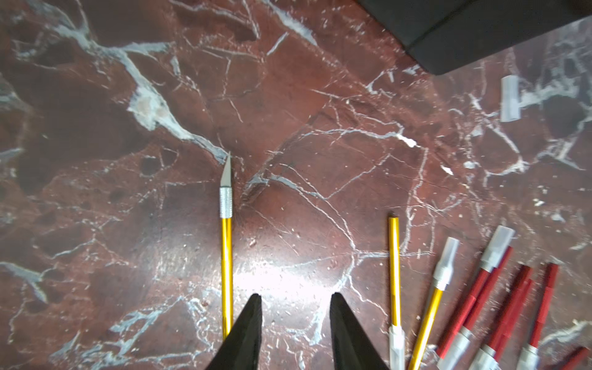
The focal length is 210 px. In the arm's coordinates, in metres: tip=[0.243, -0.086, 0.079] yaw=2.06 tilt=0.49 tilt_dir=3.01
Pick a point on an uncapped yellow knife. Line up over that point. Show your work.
Uncapped yellow knife: pixel (226, 256)
Going straight down, the gripper lands at: (269, 248)
Gap right in the image ≈ -0.031 m
Gap up in the image ≈ -0.001 m
Image right, in the arm's axes = (cos(yaw), sin(yaw)) = (cos(2.06), sin(2.06)) = (-0.470, 0.883)
Image up, in the arm's axes = (-sin(yaw), cos(yaw)) = (-0.883, -0.470)
Move = gap right · image right + gap up · image up = -0.031 · (-0.470, 0.883) + (-0.001) · (-0.883, -0.470) = (0.015, -0.027) m
Goal = tip + move = (0.243, -0.086) + (0.015, -0.027) = (0.258, -0.113) m
Length of the move = √(0.015² + (-0.027)²) = 0.031 m
Lined up before moving (within 0.02 m)? 0.031 ≥ 0.02, so no
